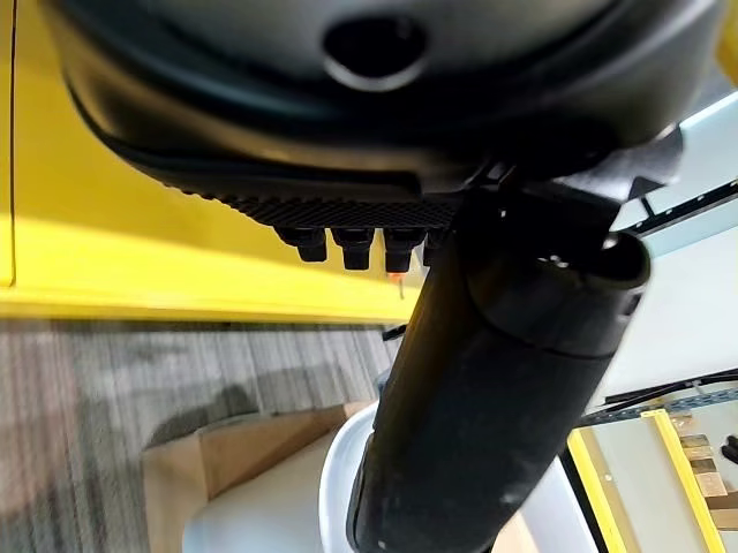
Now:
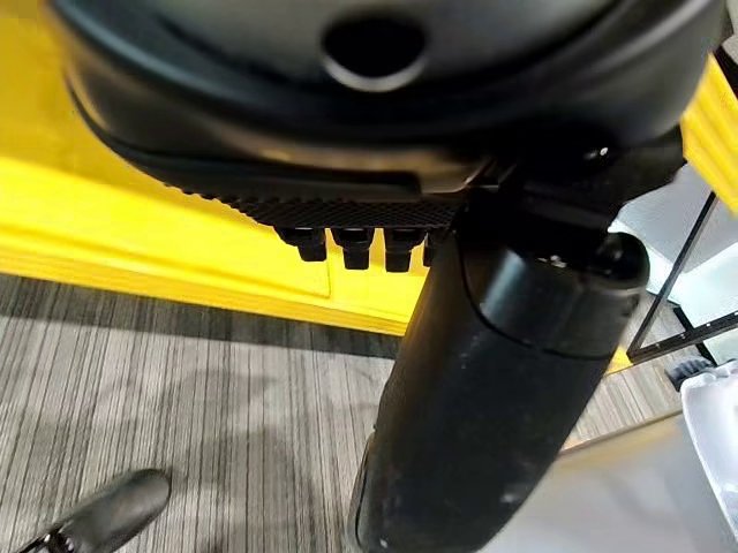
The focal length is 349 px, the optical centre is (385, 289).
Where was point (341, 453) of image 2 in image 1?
[96, 467]
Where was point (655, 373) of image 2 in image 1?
hidden
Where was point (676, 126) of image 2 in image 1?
on the gripper
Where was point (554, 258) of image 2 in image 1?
on the gripper
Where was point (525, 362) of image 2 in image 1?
on the gripper
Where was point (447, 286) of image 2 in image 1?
on the gripper
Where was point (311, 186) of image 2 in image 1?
on the gripper
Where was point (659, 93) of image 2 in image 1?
on the gripper
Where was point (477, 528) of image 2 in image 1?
on the gripper
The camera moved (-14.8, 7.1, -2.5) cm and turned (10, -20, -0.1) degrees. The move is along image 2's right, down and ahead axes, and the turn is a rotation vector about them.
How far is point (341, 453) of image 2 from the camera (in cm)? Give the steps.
Match in image 1: (96, 467)
Lens distortion: small
With the camera's turn undone = (96, 467) rotated by (-10, 20, 0.1) degrees = (243, 506)
Disparity in x = 243 - 341 = -98 px
Pixels from centre = 243 - 385 = -142 px
Depth = (focal length * move right - pixels from centre * move ahead) / disparity = (349 * (-14.8) - (-142) * (-2.5)) / (-98) = (-5165.2 - 355) / (-98) = -5520.2 / (-98) = 56.3 cm
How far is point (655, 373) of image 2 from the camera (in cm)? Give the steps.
Match in image 1: hidden, so can't triangulate
Estimated depth: about 125.8 cm
